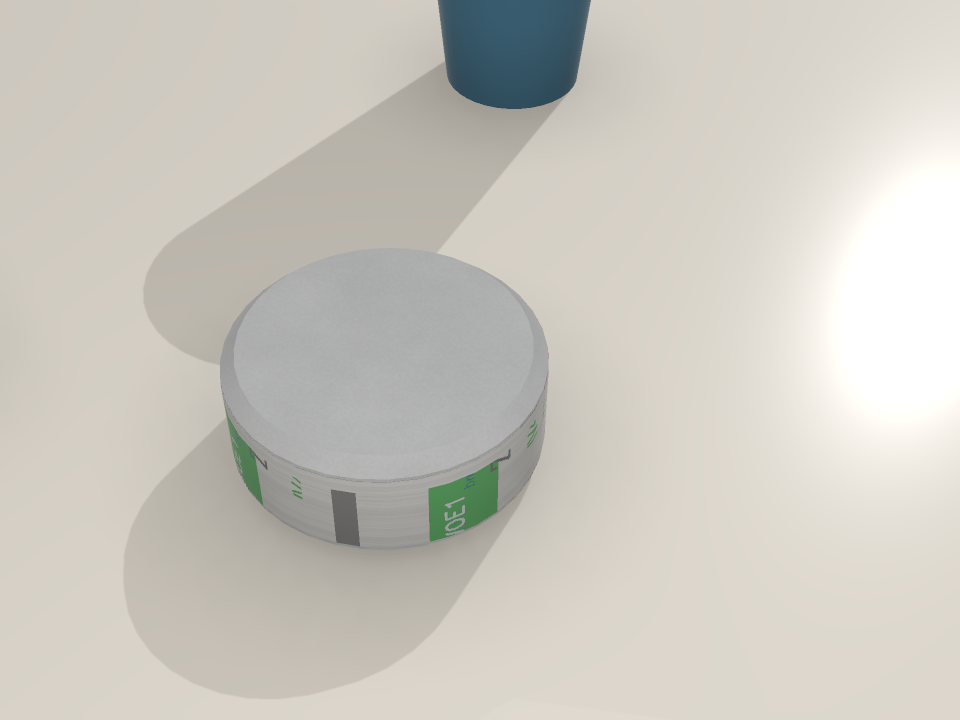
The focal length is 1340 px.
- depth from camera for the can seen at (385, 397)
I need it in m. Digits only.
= 0.330
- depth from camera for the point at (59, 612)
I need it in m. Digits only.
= 0.326
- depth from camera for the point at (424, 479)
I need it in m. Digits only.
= 0.318
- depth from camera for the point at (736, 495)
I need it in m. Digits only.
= 0.354
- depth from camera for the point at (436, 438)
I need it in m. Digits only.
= 0.320
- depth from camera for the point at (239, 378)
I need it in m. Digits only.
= 0.334
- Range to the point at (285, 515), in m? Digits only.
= 0.337
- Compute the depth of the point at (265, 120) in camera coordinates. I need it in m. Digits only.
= 0.476
